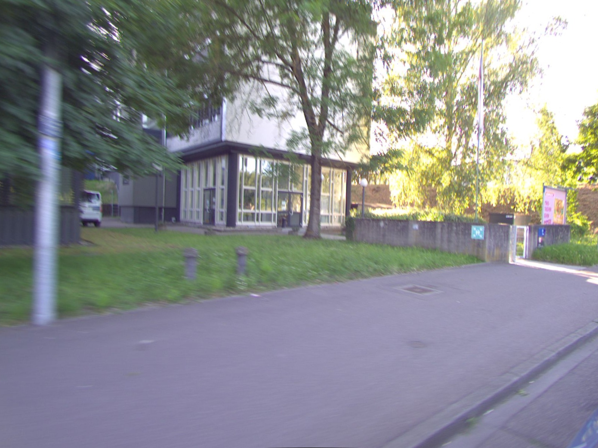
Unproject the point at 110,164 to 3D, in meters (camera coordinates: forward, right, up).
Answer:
(6.83, -3.40, 1.04)

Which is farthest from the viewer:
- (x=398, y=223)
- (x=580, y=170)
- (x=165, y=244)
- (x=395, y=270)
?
(x=580, y=170)

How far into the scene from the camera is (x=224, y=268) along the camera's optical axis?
6.95 metres

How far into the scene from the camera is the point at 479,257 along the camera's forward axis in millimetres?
11696

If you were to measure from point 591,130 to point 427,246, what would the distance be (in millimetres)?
17562

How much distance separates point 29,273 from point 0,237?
4928 mm

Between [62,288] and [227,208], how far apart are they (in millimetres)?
16691

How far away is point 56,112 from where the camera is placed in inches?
200

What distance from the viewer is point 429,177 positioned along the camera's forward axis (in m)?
25.1

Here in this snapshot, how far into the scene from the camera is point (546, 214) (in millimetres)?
20731

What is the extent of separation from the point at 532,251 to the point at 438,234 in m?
4.37

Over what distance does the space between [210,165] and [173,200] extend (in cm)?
401

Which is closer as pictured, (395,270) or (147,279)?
(147,279)

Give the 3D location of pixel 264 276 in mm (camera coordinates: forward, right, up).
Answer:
(6793, -623, -923)

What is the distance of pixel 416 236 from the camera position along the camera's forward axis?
13.6m

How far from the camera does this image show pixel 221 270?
22.9ft

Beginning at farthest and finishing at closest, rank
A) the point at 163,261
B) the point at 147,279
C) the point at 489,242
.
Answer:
the point at 489,242 > the point at 163,261 > the point at 147,279

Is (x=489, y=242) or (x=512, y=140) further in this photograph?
(x=512, y=140)

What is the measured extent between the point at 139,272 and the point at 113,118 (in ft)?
8.09

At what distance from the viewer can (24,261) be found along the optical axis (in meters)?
6.79

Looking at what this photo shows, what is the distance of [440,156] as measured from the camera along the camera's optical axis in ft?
76.9

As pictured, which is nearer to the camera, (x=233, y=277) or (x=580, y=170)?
(x=233, y=277)

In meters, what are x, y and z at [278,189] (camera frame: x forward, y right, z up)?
(24.29, -1.31, 2.17)
